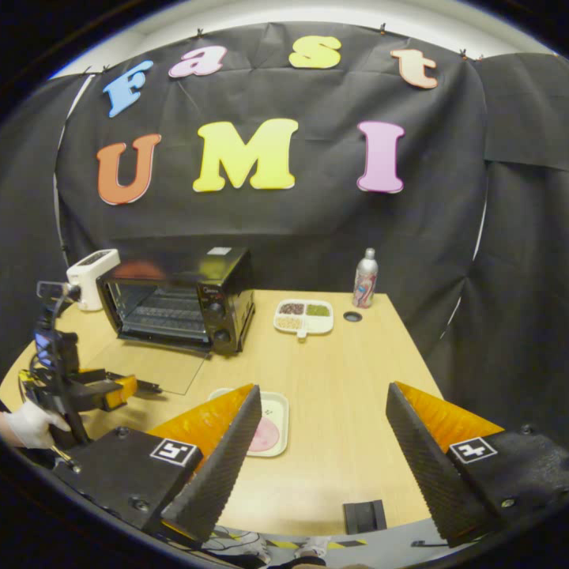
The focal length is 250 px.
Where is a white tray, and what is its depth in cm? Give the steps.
Position in the image: (315, 325)
Edge pixels: (273, 317), (333, 321)
Size in pixels = sqrt((333 - 273)^2 + (321 - 317)^2) = 60 px
Actual size ≈ 15.9 cm
Distance from the camera = focal length * actual size / size in pixels = 250 * 15.9 / 60 = 66.2 cm
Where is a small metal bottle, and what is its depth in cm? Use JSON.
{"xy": [365, 281], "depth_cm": 72.0}
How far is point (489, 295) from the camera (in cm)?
76.1
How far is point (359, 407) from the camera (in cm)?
41.4
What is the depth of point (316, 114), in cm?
65.7
